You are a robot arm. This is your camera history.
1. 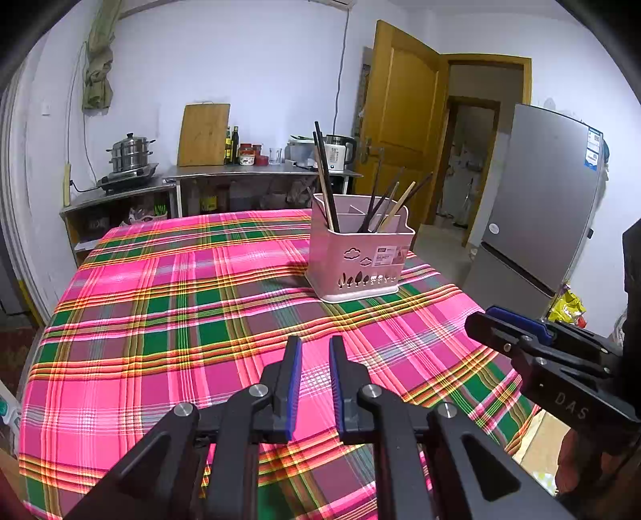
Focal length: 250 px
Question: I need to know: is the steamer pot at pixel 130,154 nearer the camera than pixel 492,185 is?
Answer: Yes.

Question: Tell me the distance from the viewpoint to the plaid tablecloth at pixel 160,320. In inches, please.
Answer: About 11.2 inches from the camera.

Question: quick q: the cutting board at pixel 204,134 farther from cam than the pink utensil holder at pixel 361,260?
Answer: Yes.

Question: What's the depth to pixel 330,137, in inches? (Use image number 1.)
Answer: 51.8 inches, roughly.

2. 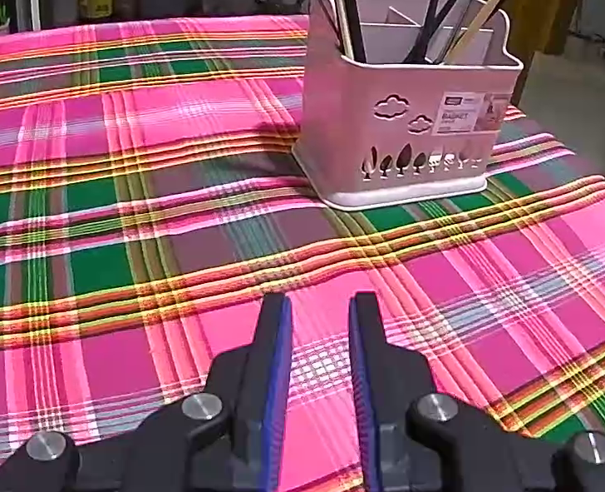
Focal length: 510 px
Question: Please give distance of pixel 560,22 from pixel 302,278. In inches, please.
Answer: They're about 137.1 inches apart.

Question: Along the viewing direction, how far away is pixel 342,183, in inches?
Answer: Pixel 342,183 sits about 14.2 inches away.

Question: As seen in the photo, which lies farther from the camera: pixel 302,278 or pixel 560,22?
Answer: That would be pixel 560,22.

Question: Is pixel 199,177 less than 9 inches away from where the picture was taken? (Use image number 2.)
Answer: No.

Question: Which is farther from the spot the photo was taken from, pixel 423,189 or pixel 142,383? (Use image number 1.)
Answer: That would be pixel 423,189.

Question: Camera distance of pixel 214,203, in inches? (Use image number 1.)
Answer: It's about 58.5 inches away.

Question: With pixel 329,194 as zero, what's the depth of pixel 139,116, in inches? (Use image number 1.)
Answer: It's 28.6 inches deeper.

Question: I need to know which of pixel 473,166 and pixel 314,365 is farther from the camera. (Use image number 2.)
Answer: Pixel 473,166 sits farther back.

